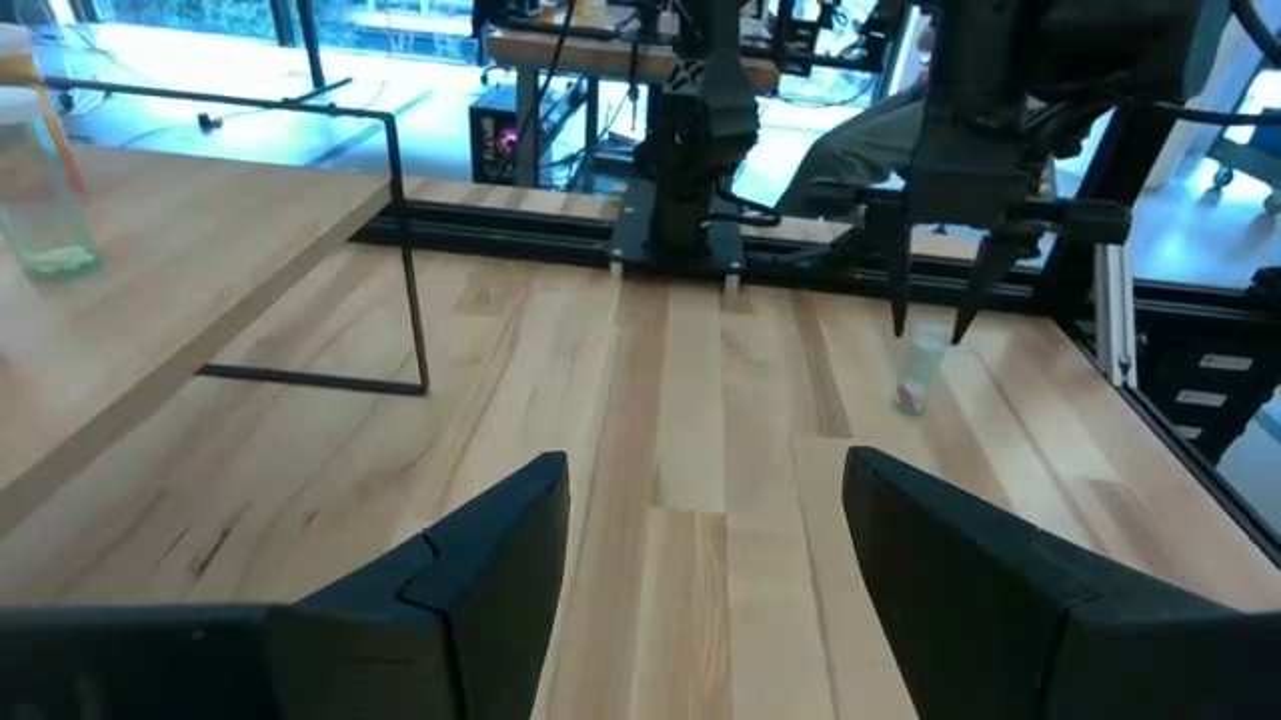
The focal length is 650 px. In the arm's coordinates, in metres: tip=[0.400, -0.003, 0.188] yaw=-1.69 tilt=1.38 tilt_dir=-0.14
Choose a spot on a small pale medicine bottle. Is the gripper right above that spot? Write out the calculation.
Small pale medicine bottle: at (43, 219)
Spot straight below the gripper: below the image
Gap right in the image ≈ -0.225 m
Gap up in the image ≈ 0.138 m
Image right, in the arm's axes = (cos(yaw), sin(yaw)) = (cos(-1.69), sin(-1.69)) = (-0.119, -0.993)
Image up, in the arm's axes = (-sin(yaw), cos(yaw)) = (0.993, -0.119)
Move = gap right · image right + gap up · image up = -0.225 · (-0.119, -0.993) + 0.138 · (0.993, -0.119) = (0.164, 0.207) m
New position = tip + move = (0.400, -0.003) + (0.164, 0.207) = (0.564, 0.204) m
Distance to move = √(0.164² + 0.207²) = 0.264 m
Lined up (within 0.02 m)? 0.264 ≥ 0.02, so no
